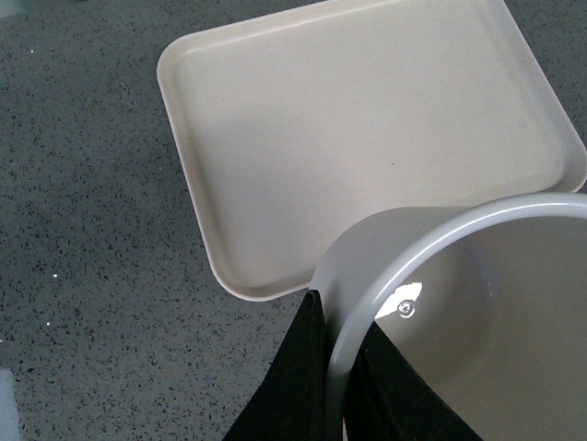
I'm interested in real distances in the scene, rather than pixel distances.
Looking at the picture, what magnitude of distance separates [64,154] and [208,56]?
0.442ft

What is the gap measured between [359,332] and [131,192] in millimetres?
235

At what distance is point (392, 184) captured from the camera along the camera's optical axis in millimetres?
277

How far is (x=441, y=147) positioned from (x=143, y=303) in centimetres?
25.0

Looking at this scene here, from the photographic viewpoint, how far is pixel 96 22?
0.305 m

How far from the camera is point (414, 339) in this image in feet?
0.519

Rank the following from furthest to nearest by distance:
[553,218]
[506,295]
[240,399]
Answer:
[240,399]
[506,295]
[553,218]

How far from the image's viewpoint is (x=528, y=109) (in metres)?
0.308

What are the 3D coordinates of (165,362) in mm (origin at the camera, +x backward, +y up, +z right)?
(-233, -91, -82)

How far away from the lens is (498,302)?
0.480ft

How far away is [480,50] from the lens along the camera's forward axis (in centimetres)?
32.2

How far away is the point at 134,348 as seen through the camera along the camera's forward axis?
9.20 inches

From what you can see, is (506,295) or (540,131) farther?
(540,131)

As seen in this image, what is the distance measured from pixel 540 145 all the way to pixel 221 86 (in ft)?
0.864

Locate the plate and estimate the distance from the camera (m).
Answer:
(368,119), 0.293 m

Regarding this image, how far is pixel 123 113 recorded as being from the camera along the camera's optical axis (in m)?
0.282

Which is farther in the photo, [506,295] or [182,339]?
[182,339]

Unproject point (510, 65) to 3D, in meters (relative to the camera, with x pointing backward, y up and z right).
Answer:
(-0.319, 0.135, 0.189)
